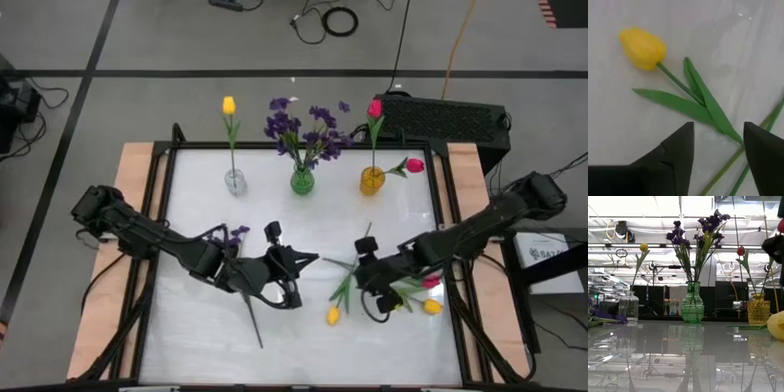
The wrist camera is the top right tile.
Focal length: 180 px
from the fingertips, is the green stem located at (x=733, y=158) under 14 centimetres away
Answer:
Yes.
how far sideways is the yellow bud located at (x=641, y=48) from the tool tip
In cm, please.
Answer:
Left by 6.9 centimetres.
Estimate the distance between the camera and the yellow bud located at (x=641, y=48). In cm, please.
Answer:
16.8 centimetres.
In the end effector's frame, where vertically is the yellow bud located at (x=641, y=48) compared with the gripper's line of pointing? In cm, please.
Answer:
Up by 4.2 centimetres.
